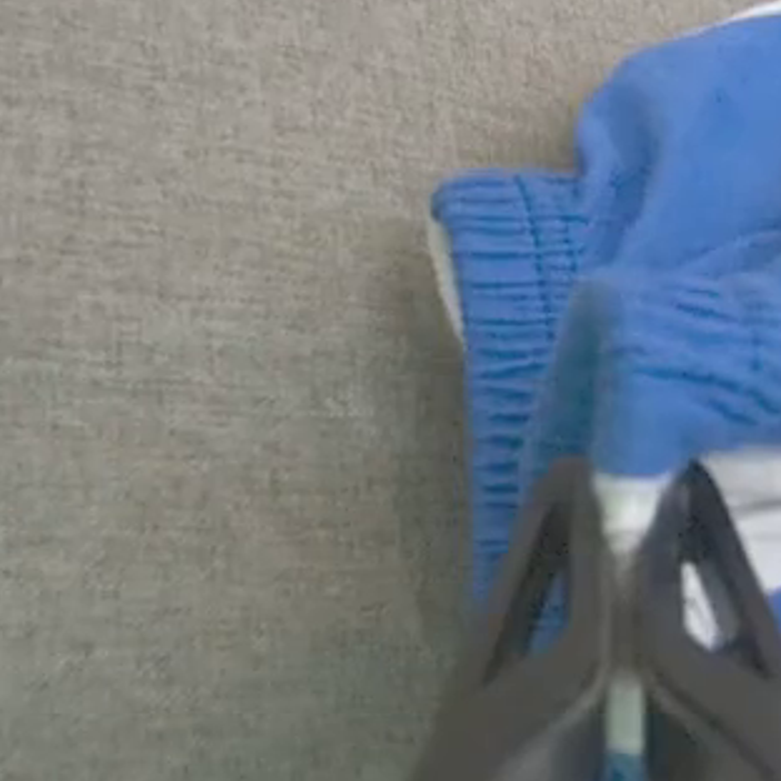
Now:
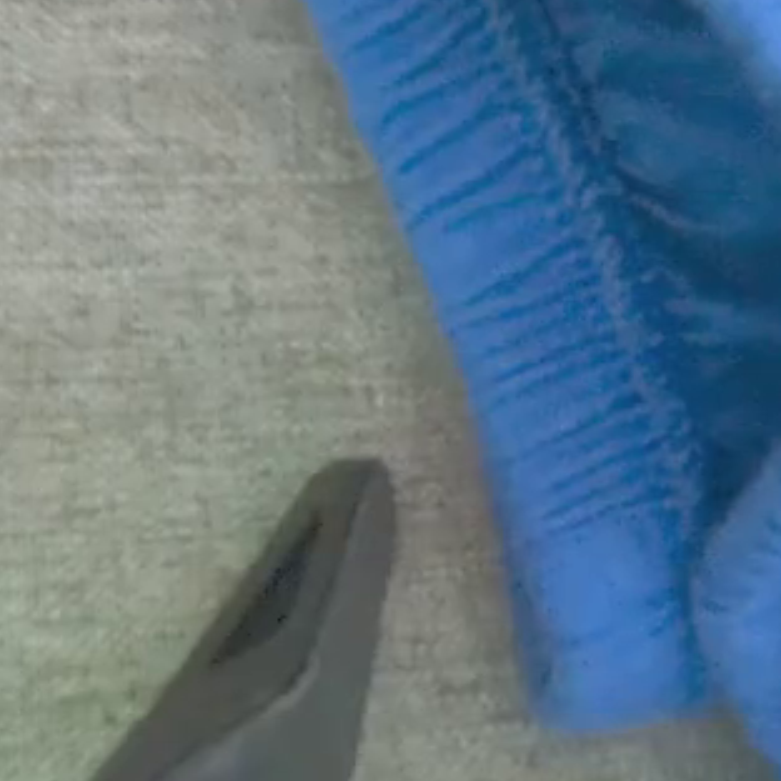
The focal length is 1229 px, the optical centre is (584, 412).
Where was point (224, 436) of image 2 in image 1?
[263, 566]
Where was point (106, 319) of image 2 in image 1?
[194, 490]
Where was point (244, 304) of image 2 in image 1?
[276, 487]
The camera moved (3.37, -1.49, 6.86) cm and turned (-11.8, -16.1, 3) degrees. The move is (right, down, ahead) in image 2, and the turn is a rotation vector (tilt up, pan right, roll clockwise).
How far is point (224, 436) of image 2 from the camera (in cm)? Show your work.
In image 1: (263, 566)
Lens distortion: small
Corrected for the turn = (263, 566) rotated by (11.8, 16.1, -3) degrees = (619, 317)
Disparity in x = 619 - 224 = 395 px
Pixels from centre = 619 - 584 = 35 px
Depth = (focal length * move right - pixels from centre * move ahead) / disparity = (1229 * 3.37 - 35 * 6.86) / 395 = (4141.73 - 240.1) / 395 = 3901.63 / 395 = 9.9 cm
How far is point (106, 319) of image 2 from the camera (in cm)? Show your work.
In image 1: (194, 490)
Lens distortion: small
Corrected for the turn = (194, 490) rotated by (11.8, 16.1, -3) degrees = (549, 247)
Disparity in x = 549 - 106 = 443 px
Pixels from centre = 549 - 584 = -35 px
Depth = (focal length * move right - pixels from centre * move ahead) / disparity = (1229 * 3.37 - (-35) * 6.86) / 443 = (4141.73 - (-240.1)) / 443 = 4381.83 / 443 = 9.9 cm
